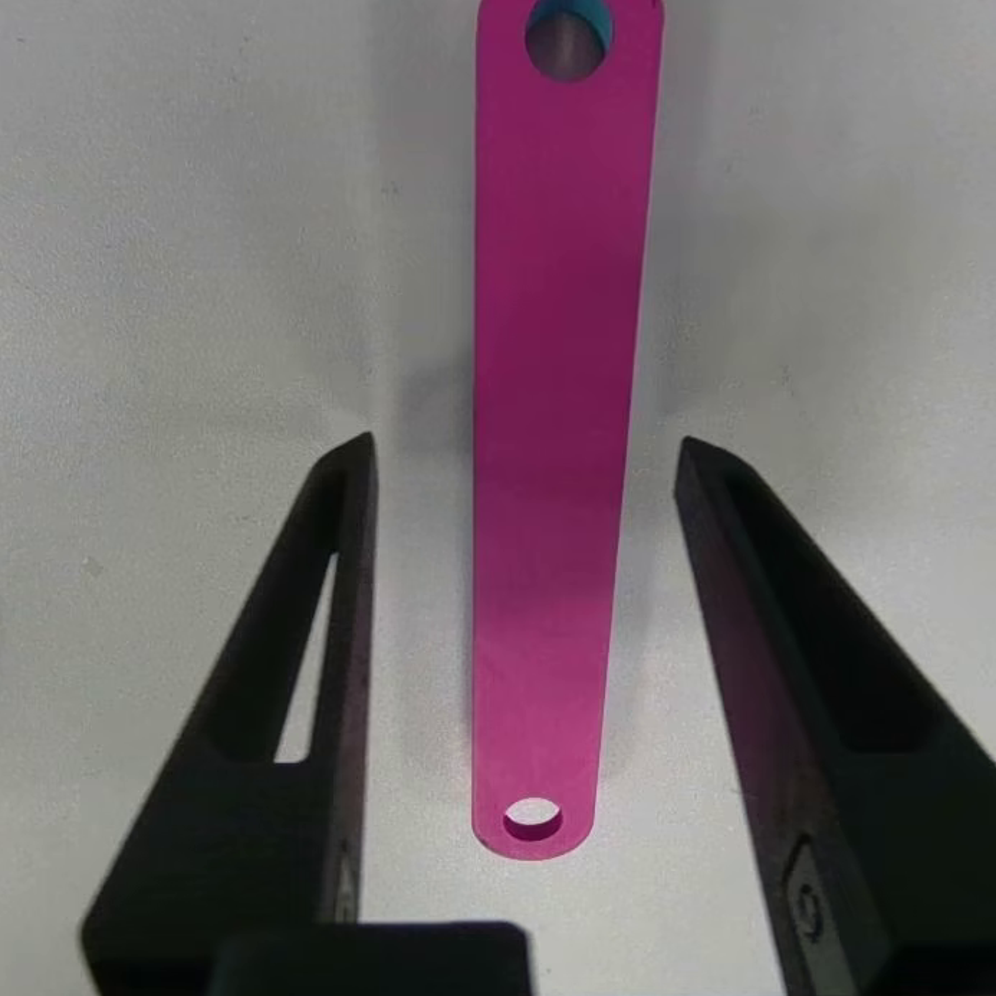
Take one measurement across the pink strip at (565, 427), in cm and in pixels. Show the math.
Real span ≈ 1.9 cm
Opposite edges: (476, 427), (627, 428)
Span in the image = √((627 - 476)² + (428 - 427)²) = 151 px
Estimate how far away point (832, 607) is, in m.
0.093
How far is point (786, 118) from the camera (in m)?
0.113
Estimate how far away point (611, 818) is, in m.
0.166
